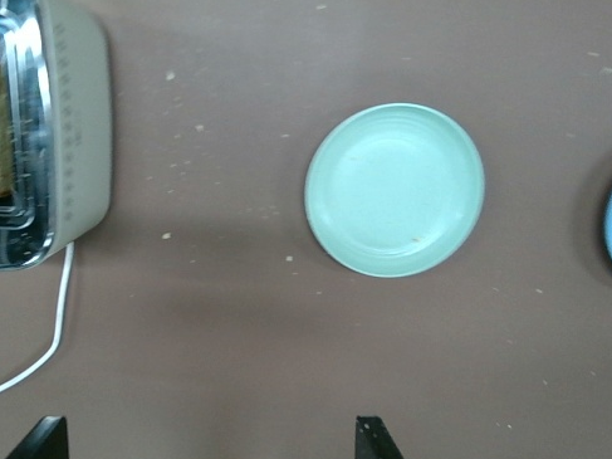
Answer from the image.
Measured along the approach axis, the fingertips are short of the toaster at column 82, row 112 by 11.8in.
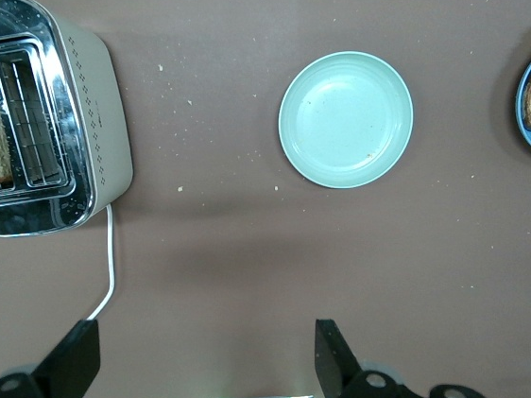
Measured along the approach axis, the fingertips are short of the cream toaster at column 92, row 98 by 10.7in.
